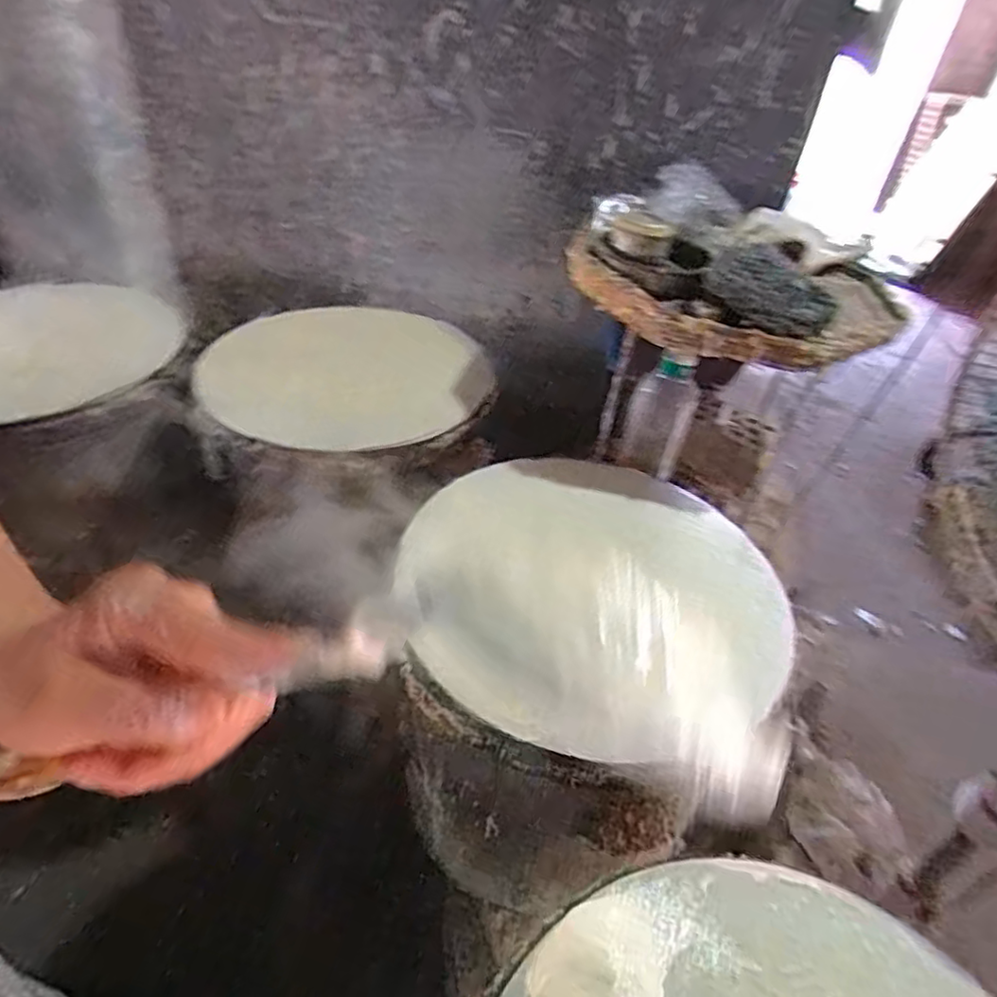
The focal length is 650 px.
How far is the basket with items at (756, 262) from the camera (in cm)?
77.6
